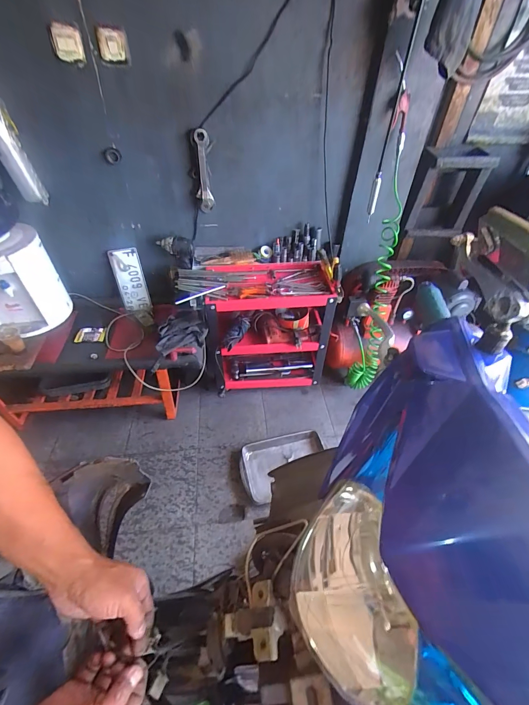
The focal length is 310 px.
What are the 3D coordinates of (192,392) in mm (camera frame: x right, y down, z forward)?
(-338, 189, 1479)

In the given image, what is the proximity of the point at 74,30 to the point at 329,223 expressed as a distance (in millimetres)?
949

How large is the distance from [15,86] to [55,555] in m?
1.32

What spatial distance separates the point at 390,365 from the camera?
33.2cm

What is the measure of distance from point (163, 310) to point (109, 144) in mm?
618

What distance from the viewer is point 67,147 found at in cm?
108.4

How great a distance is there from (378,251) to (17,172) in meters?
1.28

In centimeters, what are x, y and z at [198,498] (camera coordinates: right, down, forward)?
(-24.7, 54.3, 117.4)

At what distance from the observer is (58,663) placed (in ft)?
1.45

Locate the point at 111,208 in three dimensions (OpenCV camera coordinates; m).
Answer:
(-0.587, -0.554, 1.209)

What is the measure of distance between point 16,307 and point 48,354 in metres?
0.21

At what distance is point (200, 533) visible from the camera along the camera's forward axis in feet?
3.56

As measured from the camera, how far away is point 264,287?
1218 millimetres

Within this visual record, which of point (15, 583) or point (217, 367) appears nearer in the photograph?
point (15, 583)

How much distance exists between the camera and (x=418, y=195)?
1.22 m

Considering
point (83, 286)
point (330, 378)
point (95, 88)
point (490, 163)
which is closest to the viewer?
point (95, 88)

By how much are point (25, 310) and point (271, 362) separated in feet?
3.32

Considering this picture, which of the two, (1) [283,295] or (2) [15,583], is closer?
(2) [15,583]

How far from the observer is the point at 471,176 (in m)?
1.22

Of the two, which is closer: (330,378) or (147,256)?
(147,256)

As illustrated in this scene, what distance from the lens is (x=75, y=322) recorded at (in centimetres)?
128.2

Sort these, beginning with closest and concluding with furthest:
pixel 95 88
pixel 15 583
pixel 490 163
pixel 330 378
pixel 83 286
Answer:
pixel 15 583 → pixel 95 88 → pixel 490 163 → pixel 83 286 → pixel 330 378

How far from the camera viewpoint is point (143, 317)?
1.34m
